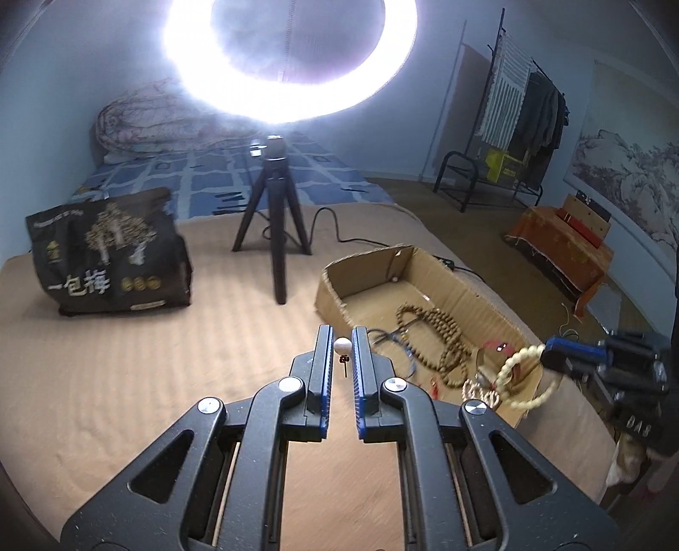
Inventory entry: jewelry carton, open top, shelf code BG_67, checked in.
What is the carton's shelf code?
BG_67
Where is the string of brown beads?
The string of brown beads is in the open cardboard box.
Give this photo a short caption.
Robot grippers sorting jewelry under a ring light
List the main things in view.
Ring light, tripod, black bag, cardboard box, beads, grippers, bed, clothes rack
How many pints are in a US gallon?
There are 8 pints in a US gallon.
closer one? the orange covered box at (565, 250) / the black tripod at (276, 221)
black tripod
